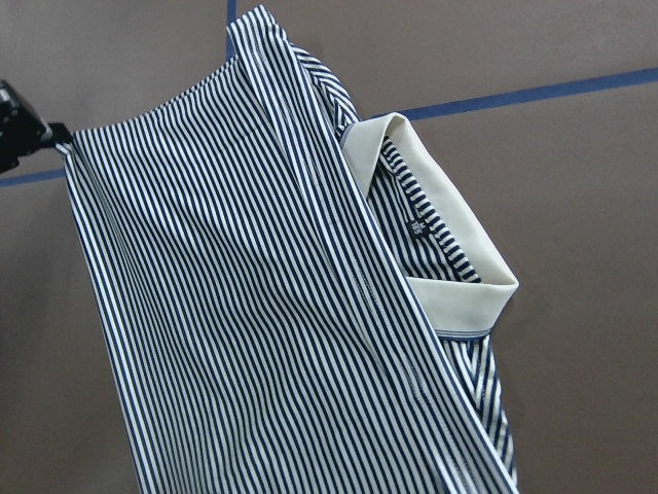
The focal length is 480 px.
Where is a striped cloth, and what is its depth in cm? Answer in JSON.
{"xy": [293, 352], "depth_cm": 33.3}
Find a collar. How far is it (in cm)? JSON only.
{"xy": [463, 311], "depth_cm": 31.6}
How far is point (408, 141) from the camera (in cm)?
34.9
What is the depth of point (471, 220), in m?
0.330
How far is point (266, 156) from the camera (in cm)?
36.9
